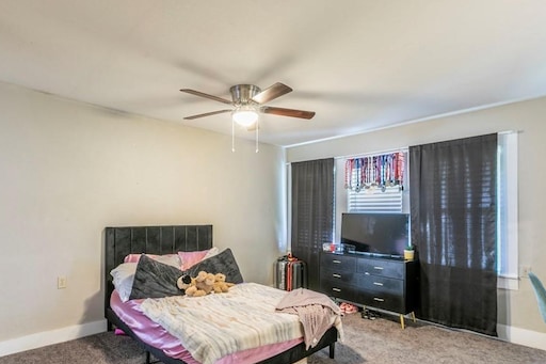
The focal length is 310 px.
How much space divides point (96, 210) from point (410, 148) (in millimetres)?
4122

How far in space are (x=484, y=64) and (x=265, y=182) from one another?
352 cm

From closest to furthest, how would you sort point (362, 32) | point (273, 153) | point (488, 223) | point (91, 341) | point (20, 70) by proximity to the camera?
point (362, 32)
point (20, 70)
point (91, 341)
point (488, 223)
point (273, 153)

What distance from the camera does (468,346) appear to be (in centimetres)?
345

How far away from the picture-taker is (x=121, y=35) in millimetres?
2152

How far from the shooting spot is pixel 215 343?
2.00 m

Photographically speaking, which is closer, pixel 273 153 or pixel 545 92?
pixel 545 92

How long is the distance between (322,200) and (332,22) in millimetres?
3526

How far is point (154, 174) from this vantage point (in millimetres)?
4049

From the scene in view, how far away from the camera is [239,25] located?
207 centimetres

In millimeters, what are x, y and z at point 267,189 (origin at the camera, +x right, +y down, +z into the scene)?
(-122, 140, 5606)

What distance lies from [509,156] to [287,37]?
3.07 m

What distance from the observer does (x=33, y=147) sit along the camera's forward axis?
3062 millimetres

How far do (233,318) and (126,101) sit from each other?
2.62m

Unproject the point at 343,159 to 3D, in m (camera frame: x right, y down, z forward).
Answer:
(1.13, -0.36, 5.22)

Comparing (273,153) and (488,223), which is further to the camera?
(273,153)

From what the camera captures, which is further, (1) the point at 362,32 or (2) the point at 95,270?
(2) the point at 95,270

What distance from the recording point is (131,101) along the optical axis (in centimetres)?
346

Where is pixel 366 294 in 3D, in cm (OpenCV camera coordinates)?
(124, 151, 427)

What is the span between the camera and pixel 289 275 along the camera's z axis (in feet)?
17.4

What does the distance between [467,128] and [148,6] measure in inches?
151

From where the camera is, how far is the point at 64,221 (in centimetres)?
323

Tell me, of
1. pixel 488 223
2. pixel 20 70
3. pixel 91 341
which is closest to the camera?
pixel 20 70
